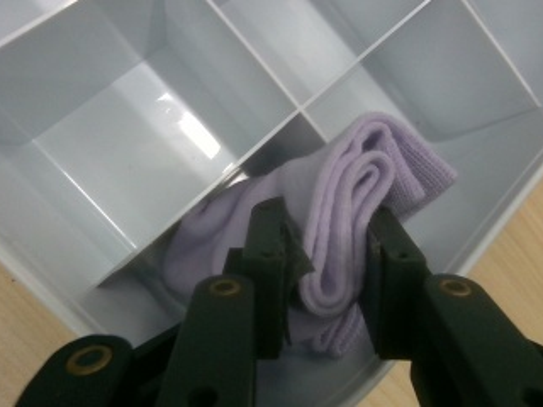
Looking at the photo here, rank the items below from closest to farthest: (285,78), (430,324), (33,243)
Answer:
(430,324)
(33,243)
(285,78)

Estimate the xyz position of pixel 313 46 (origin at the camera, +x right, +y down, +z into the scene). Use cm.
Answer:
(2.0, -7.5, 17.5)

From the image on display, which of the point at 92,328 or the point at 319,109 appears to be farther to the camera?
the point at 319,109

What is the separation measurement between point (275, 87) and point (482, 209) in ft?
0.243

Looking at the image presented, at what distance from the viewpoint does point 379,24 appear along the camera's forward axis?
16.7cm

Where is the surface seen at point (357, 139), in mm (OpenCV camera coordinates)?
(21, -15, 88)

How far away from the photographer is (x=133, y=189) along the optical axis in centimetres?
15.1

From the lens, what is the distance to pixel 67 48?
0.112 m

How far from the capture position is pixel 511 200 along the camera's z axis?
0.102 metres

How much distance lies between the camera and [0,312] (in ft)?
0.457

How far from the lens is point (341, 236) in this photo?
0.084 metres

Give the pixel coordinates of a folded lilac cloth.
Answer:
(348, 194)

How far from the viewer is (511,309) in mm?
195

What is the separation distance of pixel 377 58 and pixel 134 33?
113mm

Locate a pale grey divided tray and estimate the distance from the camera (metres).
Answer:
[83,138], 0.148 metres

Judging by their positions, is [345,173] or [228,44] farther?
[228,44]

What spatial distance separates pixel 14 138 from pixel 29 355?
8.1 centimetres

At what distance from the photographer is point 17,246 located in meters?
0.076

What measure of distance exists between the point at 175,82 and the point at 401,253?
124 millimetres
